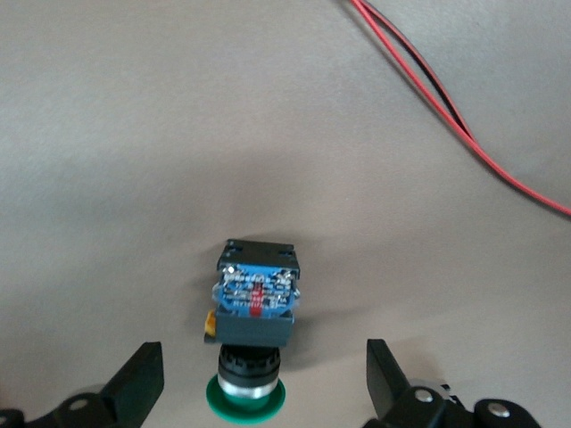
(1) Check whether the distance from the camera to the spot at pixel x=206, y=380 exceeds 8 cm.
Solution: Yes
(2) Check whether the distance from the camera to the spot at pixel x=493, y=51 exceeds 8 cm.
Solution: Yes
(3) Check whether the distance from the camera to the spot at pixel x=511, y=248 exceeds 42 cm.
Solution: No
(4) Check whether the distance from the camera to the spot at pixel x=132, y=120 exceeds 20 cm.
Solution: No
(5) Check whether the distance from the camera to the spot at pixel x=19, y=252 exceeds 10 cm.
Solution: Yes
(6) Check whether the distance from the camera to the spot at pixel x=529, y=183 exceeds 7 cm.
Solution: Yes
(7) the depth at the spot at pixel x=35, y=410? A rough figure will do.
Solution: About 19 cm
